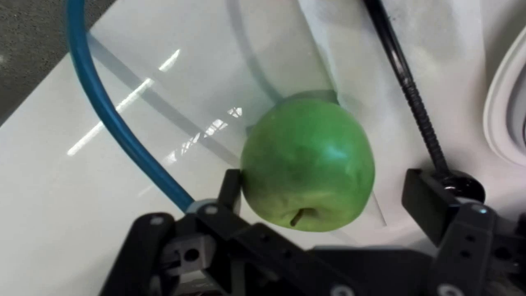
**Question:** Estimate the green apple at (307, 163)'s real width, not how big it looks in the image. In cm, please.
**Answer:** Something like 6.6 centimetres.

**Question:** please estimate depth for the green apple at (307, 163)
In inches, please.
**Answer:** 5.4 inches or so.

